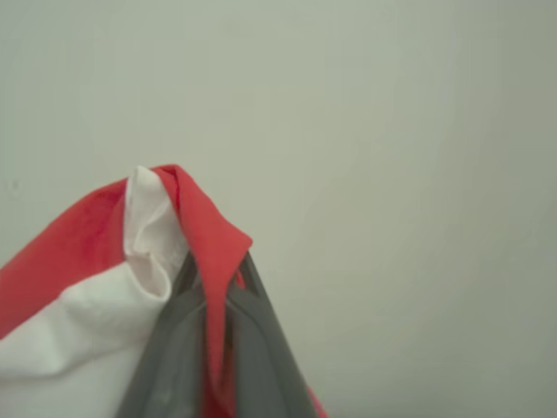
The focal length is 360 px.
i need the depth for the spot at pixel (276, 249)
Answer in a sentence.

In this image, the depth of the spot at pixel (276, 249) is roughly 62.8 cm.

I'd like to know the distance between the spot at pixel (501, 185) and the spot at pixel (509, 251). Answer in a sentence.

Measured in 3D, the distance from the spot at pixel (501, 185) to the spot at pixel (509, 251) is 14.2 cm.

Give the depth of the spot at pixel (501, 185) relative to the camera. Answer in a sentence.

The camera sees the spot at pixel (501, 185) at a depth of 71.0 cm.

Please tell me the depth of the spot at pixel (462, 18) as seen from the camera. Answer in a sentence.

In camera coordinates, the spot at pixel (462, 18) has a depth of 62.1 cm.

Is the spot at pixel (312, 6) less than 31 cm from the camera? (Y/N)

N

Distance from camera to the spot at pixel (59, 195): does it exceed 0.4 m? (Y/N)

Y

